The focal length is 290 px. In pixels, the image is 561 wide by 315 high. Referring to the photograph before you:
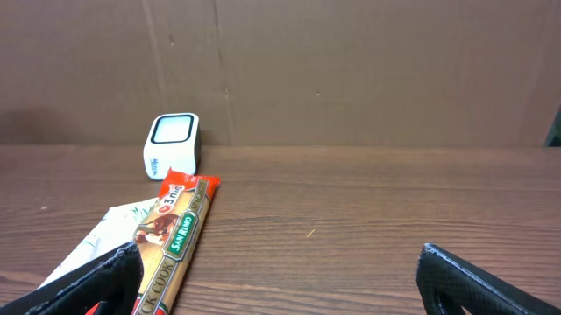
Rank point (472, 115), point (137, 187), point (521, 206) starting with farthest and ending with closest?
point (472, 115) > point (137, 187) > point (521, 206)

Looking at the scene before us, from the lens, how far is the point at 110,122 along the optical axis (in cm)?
67.4

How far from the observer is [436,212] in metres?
0.41

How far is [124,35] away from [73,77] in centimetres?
16.9

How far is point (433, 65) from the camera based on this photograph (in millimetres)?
553

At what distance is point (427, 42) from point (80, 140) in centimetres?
81.7

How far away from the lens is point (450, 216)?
15.97 inches

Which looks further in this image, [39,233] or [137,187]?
[137,187]

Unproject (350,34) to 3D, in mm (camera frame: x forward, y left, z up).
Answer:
(542, -138, 234)

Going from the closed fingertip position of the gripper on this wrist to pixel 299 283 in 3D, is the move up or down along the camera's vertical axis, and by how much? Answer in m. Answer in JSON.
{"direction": "down", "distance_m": 0.104}

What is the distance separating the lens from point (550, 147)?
0.60 metres

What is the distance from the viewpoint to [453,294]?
0.249ft

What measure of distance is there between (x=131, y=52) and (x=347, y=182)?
1.692 ft

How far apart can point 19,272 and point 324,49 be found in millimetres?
575

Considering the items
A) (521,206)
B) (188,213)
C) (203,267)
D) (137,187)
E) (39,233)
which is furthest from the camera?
(137,187)

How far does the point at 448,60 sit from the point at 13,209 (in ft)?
2.65

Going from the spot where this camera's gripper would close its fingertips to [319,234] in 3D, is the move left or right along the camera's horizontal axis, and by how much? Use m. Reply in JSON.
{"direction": "right", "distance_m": 0.055}

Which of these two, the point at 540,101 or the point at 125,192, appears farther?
the point at 540,101

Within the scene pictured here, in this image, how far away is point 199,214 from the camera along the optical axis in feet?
1.23

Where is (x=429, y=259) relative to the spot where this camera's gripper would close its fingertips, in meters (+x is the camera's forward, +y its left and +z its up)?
(-0.007, -0.047, 0.003)

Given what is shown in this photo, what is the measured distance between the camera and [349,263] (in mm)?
332

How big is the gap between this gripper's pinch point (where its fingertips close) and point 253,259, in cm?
26.6

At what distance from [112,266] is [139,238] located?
27.2 centimetres

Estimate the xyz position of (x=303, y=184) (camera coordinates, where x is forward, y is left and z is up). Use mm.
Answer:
(496, -45, -48)

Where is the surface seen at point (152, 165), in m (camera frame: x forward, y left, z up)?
(0.506, 0.224, -0.017)

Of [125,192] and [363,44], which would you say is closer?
[125,192]

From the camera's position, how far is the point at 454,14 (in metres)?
0.51
